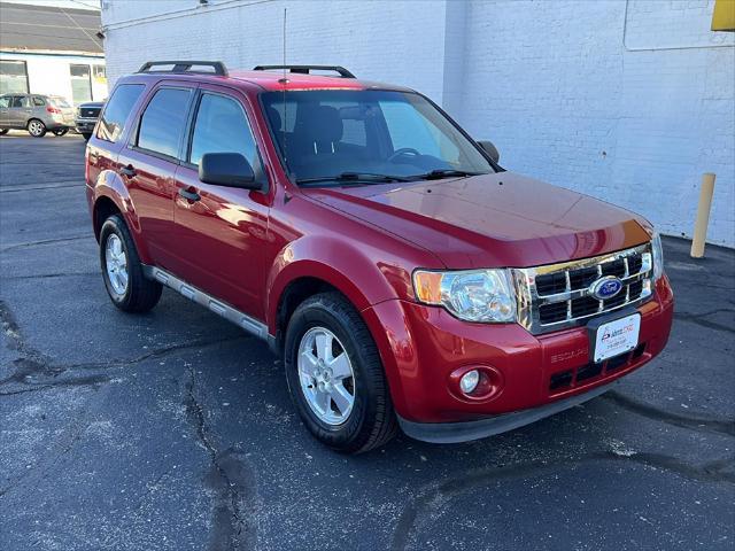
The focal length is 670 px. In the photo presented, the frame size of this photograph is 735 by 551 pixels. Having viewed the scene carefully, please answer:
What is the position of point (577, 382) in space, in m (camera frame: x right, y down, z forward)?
(0.95, 0.49, 3.06)

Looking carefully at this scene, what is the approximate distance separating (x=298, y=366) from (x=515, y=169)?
8.14 metres

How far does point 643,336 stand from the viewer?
3.31 metres

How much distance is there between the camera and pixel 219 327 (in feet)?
17.3

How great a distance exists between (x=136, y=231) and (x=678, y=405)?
12.8 feet

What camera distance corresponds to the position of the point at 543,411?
3.09 meters

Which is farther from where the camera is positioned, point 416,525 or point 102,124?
point 102,124

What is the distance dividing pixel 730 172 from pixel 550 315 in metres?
6.80

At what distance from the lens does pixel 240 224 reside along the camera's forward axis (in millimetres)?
3842

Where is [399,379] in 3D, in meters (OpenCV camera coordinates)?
(0.14, 0.45, 2.91)

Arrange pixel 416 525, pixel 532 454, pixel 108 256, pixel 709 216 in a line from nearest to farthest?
pixel 416 525, pixel 532 454, pixel 108 256, pixel 709 216

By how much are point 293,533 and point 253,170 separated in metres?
1.91

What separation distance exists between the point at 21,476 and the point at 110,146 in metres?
2.96

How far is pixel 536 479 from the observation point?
3277 mm

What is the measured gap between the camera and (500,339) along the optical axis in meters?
2.81

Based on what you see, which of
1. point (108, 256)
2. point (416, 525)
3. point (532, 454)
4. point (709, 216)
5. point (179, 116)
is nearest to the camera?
point (416, 525)

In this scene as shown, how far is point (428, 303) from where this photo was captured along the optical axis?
2840 mm

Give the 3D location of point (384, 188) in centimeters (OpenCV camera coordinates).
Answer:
(9, -47, 363)

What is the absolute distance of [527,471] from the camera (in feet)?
11.0

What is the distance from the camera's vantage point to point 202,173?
3.61 m

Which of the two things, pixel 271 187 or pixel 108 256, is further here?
pixel 108 256

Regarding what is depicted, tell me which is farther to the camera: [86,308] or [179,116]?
[86,308]

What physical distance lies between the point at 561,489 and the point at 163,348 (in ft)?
9.62
